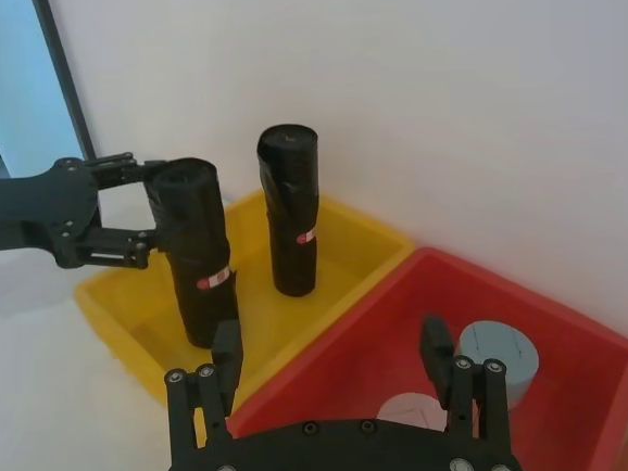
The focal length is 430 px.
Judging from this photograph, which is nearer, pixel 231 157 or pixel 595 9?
pixel 595 9

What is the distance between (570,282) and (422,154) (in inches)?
6.07

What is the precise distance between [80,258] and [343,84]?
258mm

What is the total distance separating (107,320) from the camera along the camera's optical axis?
302mm

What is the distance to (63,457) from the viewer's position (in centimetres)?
29.7

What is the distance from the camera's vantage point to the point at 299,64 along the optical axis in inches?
15.83

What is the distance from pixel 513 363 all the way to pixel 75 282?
1.331ft

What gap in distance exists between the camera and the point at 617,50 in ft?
0.81

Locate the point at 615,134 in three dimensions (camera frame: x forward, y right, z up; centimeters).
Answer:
(26.6, 18.9, 6.4)

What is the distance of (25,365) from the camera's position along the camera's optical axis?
14.01 inches

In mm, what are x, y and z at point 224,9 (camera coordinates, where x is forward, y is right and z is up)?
(425, -90, 227)

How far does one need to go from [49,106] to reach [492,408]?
96.2 cm

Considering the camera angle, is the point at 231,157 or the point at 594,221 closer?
the point at 594,221

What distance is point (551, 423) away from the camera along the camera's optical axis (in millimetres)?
307

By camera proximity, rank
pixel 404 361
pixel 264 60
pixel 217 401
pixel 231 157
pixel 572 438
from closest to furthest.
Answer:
1. pixel 217 401
2. pixel 572 438
3. pixel 404 361
4. pixel 264 60
5. pixel 231 157

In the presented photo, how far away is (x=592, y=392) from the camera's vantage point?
31.4 centimetres

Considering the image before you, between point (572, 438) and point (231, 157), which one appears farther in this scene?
point (231, 157)

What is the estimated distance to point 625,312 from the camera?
1.021 ft

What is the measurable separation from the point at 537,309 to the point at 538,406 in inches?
2.86

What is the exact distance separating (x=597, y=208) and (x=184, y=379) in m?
0.29

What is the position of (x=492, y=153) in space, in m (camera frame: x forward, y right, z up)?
(0.323, 0.135, 0.062)

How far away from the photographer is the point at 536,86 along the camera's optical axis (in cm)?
28.3

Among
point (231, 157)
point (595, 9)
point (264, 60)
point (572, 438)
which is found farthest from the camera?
point (231, 157)
